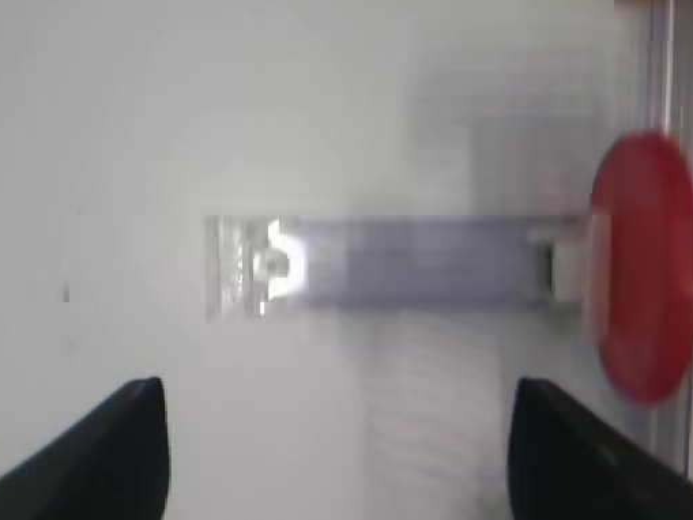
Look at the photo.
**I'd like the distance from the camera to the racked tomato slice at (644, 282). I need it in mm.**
200 mm

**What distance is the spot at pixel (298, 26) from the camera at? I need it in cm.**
26.4 cm

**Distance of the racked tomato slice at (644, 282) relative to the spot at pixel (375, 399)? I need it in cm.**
12.0 cm

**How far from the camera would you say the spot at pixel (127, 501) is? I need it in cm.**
10.1 cm

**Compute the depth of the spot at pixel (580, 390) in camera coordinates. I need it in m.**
0.271 m

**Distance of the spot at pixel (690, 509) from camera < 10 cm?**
Yes

